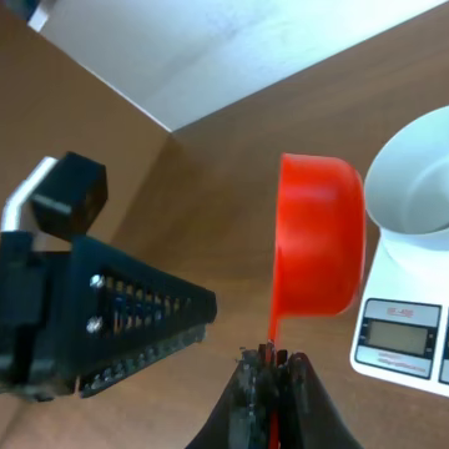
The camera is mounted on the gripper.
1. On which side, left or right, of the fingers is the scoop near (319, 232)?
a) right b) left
a
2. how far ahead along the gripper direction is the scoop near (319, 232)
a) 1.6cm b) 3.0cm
b
